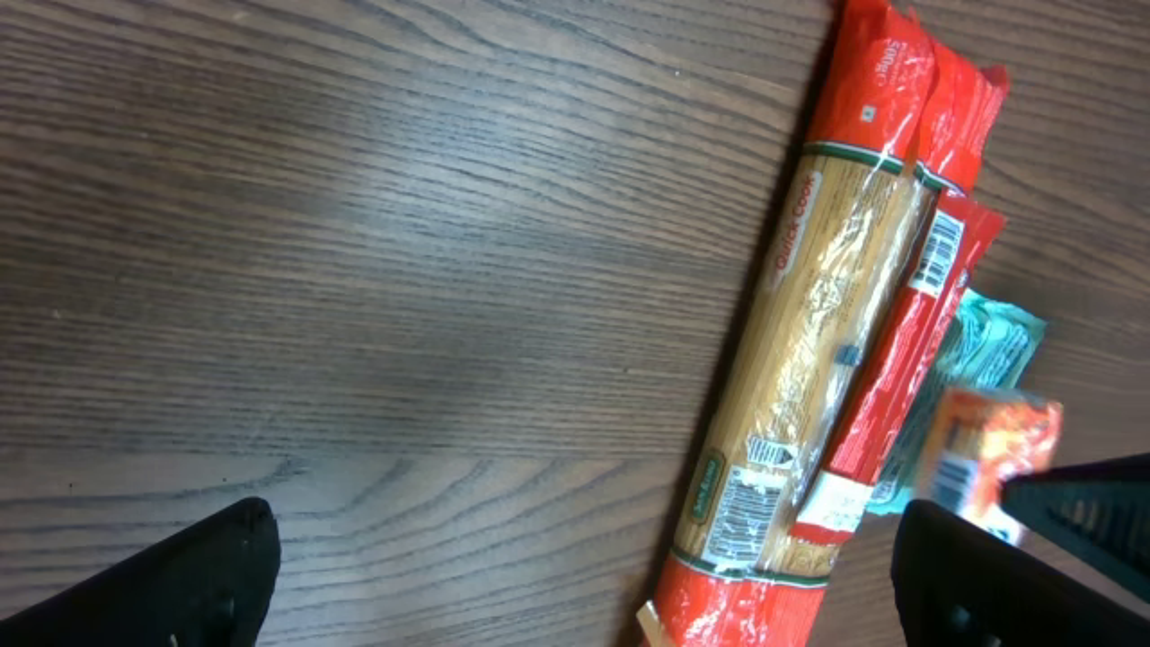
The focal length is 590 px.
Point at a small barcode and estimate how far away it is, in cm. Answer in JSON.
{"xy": [940, 250], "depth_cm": 23.5}
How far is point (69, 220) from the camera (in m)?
0.165
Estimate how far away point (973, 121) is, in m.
0.236
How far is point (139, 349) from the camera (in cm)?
17.8
